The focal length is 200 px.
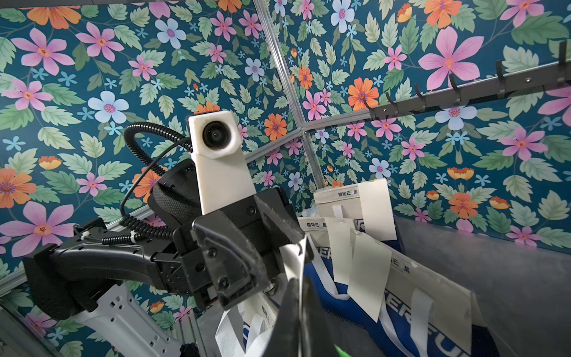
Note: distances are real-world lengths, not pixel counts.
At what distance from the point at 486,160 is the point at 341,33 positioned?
1.748ft

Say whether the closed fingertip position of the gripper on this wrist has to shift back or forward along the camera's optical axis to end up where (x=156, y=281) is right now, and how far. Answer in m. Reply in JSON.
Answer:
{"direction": "forward", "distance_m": 0.139}

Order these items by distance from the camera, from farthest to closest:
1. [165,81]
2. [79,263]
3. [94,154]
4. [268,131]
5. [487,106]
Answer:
[268,131], [165,81], [94,154], [487,106], [79,263]

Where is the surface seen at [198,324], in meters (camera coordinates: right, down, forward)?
(-0.325, 0.473, 0.672)

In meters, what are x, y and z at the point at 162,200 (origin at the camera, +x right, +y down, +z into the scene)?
(-0.141, 0.027, 0.212)

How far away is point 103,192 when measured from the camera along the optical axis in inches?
23.65

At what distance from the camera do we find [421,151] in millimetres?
625

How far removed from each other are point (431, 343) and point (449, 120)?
493 mm

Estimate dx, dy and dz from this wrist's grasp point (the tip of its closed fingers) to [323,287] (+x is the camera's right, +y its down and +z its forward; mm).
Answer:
(69, 209, 393)

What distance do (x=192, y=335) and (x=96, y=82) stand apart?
2.523ft

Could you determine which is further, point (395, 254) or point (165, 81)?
point (165, 81)

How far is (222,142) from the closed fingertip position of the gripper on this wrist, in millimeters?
119

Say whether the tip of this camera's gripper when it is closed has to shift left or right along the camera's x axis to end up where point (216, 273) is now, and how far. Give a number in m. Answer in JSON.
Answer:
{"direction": "left", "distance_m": 0.057}

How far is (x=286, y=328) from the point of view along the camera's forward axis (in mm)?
68

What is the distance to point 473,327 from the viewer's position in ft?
0.803

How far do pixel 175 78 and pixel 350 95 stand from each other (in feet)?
1.996

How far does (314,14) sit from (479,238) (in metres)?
0.830

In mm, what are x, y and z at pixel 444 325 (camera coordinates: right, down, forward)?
(191, 182, 256)

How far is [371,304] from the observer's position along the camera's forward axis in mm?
354

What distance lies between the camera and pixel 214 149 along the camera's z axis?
6.43 inches

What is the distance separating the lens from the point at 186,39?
0.691 m

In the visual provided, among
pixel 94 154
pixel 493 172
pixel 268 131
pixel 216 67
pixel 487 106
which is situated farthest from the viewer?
pixel 268 131

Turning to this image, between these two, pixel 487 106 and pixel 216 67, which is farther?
pixel 216 67

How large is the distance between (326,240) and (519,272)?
1.474ft

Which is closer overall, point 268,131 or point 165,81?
point 165,81

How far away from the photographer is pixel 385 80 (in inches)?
23.69

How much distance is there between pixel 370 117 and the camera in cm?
68.5
